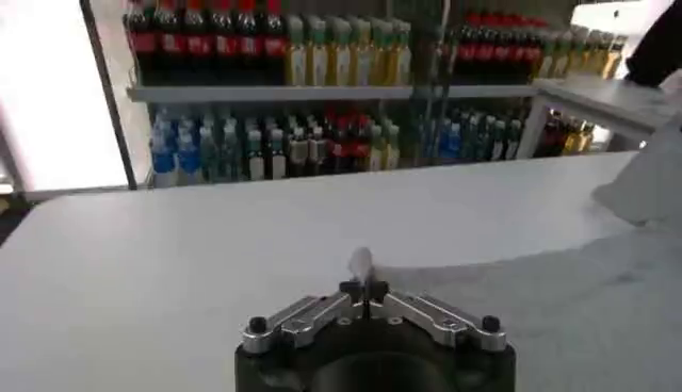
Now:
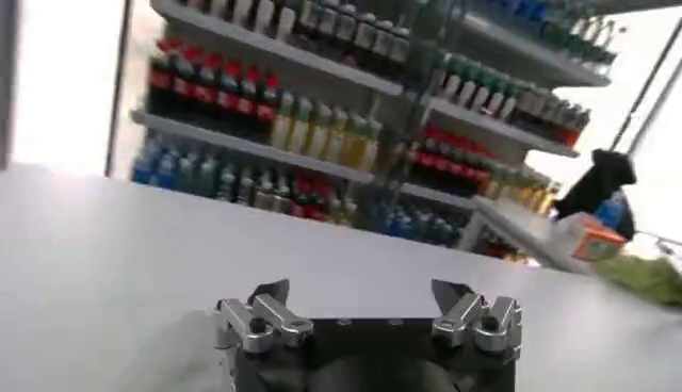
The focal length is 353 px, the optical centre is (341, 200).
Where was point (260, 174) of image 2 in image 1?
[287, 120]
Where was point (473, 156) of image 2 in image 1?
[519, 32]
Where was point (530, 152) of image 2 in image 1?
[577, 9]
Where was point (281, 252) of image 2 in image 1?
[409, 230]
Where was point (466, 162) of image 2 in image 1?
[513, 42]
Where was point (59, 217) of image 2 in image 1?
[122, 275]
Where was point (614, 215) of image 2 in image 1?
out of view
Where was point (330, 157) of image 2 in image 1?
[360, 79]
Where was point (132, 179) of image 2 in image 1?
[154, 167]
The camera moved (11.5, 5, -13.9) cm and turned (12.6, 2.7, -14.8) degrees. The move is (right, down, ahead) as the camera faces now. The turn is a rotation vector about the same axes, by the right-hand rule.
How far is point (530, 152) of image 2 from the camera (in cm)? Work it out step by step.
In image 1: (577, 9)
Lens distortion: small
Corrected for the turn = (577, 9) rotated by (-12.6, -2.7, 14.8) degrees = (566, 159)
Parallax in x = 566 − 530 = 36 px
Pixels from centre = 566 − 341 = 225 px
Depth = (focal length × move right − pixels from centre × move ahead) ÷ parallax = (353 × 11.5 − 225 × (-13.9)) ÷ 36 = (4059.5 − (-3127.5)) ÷ 36 = 7187 ÷ 36 = 199.6 cm
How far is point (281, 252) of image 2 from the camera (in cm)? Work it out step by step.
In image 1: (409, 230)
Lens distortion: small
Corrected for the turn = (409, 230) rotated by (-12.6, -2.7, 14.8) degrees = (374, 325)
Parallax in x = 374 − 281 = 93 px
Pixels from centre = 374 − 341 = 33 px
Depth = (focal length × move right − pixels from centre × move ahead) ÷ parallax = (353 × 11.5 − 33 × (-13.9)) ÷ 93 = (4059.5 − (-458.7)) ÷ 93 = 4518.2 ÷ 93 = 48.6 cm
